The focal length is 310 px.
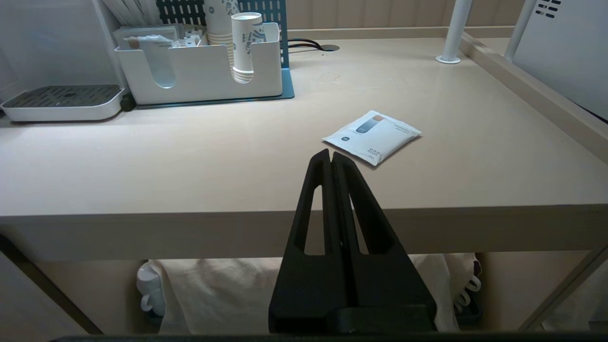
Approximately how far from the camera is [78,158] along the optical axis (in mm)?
461

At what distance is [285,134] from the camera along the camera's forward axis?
49.6 cm

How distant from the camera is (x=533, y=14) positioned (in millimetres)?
603

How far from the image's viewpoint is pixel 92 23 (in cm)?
53.0

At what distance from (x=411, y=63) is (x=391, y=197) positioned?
1.578 feet

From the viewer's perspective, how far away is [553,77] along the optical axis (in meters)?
0.57

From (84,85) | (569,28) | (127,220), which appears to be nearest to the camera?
(127,220)

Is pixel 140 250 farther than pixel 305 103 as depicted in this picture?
No

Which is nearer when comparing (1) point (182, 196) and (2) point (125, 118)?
(1) point (182, 196)

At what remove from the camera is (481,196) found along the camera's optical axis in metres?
0.38

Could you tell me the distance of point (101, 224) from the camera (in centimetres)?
38.7

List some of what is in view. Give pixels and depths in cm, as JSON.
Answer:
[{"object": "white sachet", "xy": [373, 137], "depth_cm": 47.1}, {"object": "counter", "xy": [237, 156], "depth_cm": 45.2}]

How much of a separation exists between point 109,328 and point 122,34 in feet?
1.83

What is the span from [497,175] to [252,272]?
1.649 ft

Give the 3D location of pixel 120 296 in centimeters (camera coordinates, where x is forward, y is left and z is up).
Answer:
(64.9, 38.0, -25.2)

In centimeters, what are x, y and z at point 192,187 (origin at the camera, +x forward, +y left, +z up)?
(40.3, 14.3, -1.4)

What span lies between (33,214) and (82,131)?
0.20m

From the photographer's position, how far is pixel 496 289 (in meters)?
0.66
